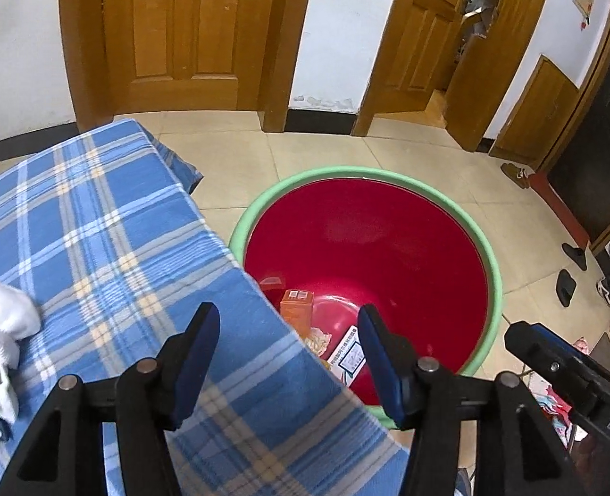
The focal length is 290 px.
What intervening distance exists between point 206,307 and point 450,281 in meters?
0.273

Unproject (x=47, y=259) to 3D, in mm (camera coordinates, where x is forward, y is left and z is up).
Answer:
(150, 187, -11)

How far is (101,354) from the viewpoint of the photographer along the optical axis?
12.8 centimetres

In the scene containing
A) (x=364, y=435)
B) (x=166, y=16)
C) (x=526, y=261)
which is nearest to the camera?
(x=364, y=435)

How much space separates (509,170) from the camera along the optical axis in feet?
5.301

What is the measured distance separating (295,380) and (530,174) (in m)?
2.426

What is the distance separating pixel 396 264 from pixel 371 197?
11.0 centimetres

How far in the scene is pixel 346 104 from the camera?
124.7cm

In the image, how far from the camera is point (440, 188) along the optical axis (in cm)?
129.6

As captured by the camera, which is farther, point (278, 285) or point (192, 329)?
point (278, 285)

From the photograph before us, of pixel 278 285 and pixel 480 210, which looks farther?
pixel 480 210

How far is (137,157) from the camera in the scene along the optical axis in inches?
9.10

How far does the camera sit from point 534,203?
4.972 ft

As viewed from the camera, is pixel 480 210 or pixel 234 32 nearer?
pixel 234 32

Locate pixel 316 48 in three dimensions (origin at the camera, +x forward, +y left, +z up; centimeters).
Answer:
(98.2, -5.5, 81.1)

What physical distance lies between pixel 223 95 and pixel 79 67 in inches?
28.93

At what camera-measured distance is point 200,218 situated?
203 mm

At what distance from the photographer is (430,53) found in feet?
4.716

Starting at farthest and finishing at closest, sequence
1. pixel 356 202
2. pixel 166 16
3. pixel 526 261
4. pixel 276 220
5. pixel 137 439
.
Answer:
pixel 526 261, pixel 166 16, pixel 356 202, pixel 276 220, pixel 137 439

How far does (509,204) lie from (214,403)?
1813 millimetres

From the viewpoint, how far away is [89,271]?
15.6 centimetres

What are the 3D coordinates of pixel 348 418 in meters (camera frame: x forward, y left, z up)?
(0.140, -0.025, -0.095)

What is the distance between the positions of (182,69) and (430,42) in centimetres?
147.7
